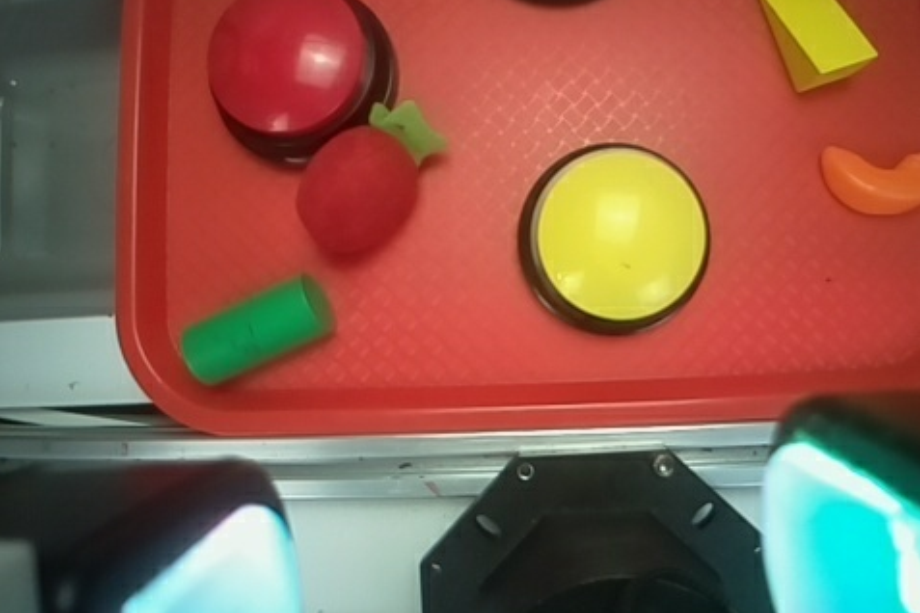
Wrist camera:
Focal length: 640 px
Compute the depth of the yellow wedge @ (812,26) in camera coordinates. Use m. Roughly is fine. 0.28 meters from the camera.
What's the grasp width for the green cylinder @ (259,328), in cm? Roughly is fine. It's about 3 centimeters across.
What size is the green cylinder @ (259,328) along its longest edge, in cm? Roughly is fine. Around 6 centimeters, longest side.
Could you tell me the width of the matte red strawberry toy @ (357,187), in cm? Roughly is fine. I'd say 5 centimeters.
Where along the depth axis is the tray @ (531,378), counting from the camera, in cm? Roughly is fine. It's roughly 29 centimeters from the lens.
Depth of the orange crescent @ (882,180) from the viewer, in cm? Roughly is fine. The orange crescent @ (882,180) sits about 29 centimeters away.
